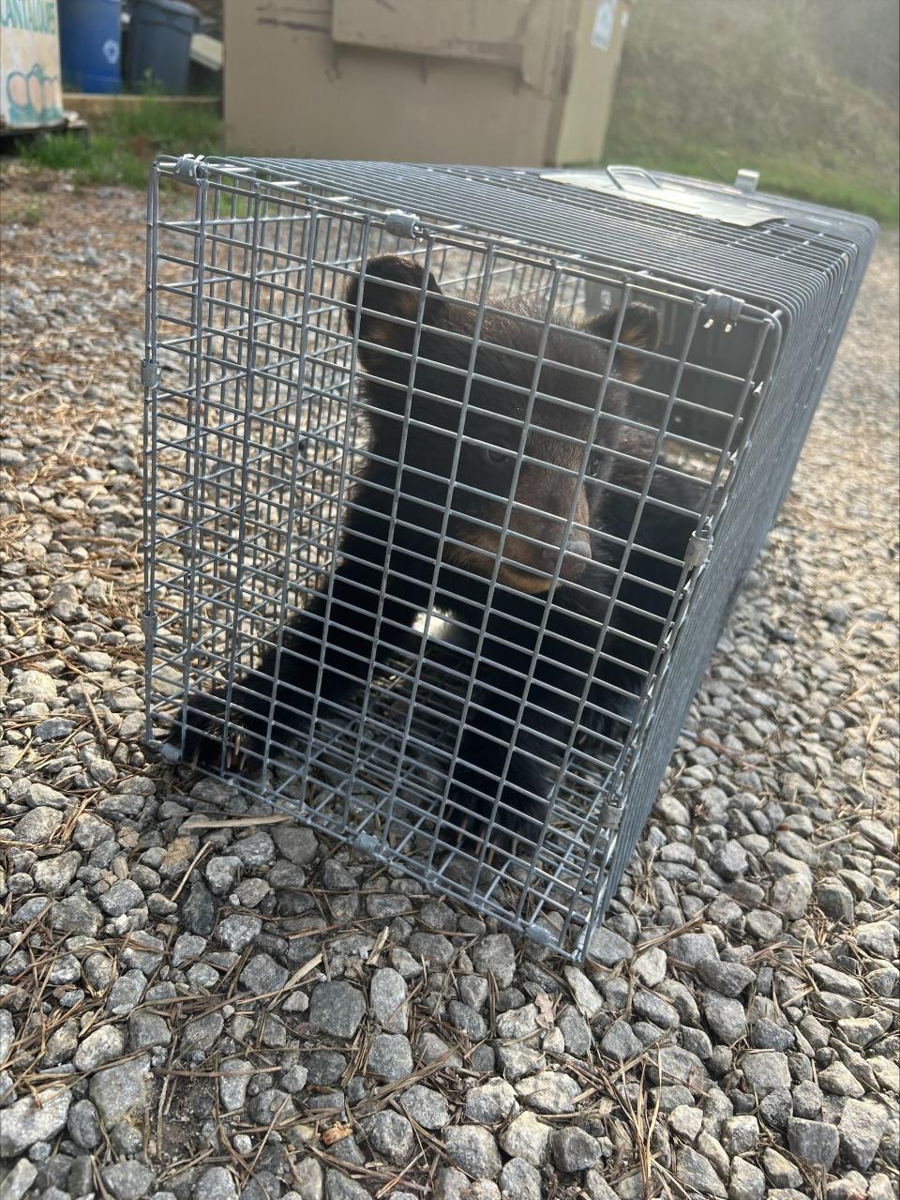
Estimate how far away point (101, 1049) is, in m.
0.35
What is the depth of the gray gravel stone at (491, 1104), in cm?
36.7
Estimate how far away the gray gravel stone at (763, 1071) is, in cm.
40.4
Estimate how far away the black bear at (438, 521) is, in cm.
46.7
